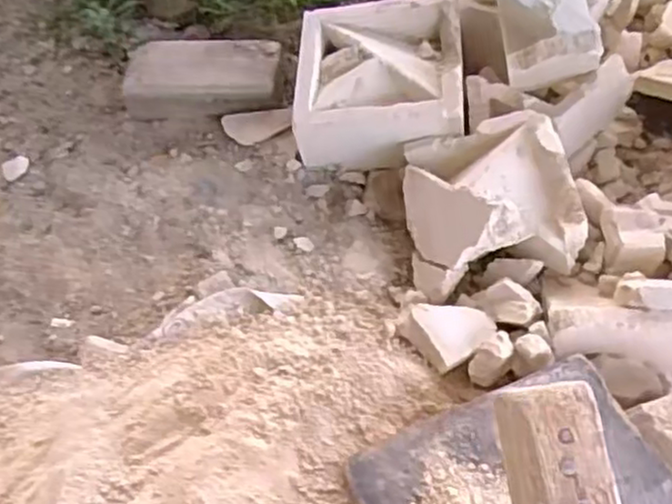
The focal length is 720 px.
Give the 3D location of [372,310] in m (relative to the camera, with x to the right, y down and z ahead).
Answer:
(0.038, 0.062, 0.757)

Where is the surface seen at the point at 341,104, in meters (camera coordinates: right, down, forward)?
(0.006, -0.176, 0.853)

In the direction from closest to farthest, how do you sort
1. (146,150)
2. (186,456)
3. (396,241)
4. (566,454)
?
(566,454) < (186,456) < (396,241) < (146,150)

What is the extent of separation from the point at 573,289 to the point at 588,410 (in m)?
0.361

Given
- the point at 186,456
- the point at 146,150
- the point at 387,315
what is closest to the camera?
the point at 186,456

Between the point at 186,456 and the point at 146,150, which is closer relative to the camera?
the point at 186,456

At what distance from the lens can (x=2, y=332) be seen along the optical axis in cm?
78.9

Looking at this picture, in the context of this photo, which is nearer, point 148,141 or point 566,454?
point 566,454

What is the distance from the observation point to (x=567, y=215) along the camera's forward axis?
738mm

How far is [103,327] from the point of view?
2.616ft

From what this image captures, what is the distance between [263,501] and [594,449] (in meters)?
0.297

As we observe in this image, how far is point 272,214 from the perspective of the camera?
86.6cm

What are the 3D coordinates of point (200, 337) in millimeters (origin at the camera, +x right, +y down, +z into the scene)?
(-140, 88, 730)

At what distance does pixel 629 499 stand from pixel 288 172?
1.682 feet

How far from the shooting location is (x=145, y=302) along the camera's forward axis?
0.805 metres

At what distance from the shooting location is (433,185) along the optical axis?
30.91 inches

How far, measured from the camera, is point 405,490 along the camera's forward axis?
607 mm

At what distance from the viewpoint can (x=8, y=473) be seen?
649mm

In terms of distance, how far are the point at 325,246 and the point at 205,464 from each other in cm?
30.7

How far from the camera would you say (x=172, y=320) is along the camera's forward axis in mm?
757

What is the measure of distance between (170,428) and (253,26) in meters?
0.640

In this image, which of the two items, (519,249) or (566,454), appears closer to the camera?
(566,454)

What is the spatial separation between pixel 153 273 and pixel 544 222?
0.439m
